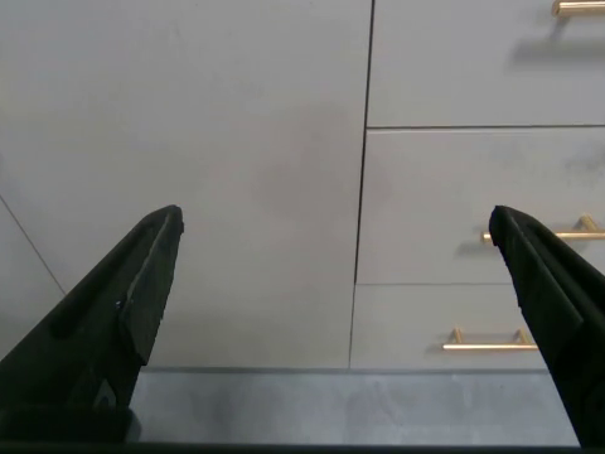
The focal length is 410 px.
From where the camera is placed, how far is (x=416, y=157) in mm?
398

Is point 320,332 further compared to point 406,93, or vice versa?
point 320,332

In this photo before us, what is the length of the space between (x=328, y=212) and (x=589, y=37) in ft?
0.906

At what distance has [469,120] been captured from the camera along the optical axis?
14.66 inches

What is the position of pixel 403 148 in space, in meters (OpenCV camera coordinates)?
(0.097, -0.076, 0.391)

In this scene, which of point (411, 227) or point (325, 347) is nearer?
point (411, 227)

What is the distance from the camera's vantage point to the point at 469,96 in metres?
0.357

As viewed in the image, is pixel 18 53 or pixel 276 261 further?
pixel 276 261

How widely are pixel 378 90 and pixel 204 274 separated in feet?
1.047

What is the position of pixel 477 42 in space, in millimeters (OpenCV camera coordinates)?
(141, -149, 326)

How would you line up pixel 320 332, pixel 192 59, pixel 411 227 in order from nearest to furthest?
pixel 192 59, pixel 411 227, pixel 320 332

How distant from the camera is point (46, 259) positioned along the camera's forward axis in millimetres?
532

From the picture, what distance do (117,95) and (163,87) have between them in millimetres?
44

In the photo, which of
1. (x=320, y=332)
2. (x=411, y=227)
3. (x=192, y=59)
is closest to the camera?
(x=192, y=59)

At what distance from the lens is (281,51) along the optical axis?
334mm

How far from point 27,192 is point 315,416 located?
0.554 m

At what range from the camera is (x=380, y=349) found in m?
0.638

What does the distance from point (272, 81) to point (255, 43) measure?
3.4 cm

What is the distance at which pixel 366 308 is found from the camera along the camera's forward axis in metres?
0.564

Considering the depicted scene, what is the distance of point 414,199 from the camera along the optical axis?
0.434 meters

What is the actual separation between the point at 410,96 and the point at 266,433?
59.4 centimetres

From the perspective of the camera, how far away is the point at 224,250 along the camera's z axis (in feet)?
1.641

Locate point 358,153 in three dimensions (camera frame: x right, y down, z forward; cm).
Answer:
(5.5, -7.2, 39.7)
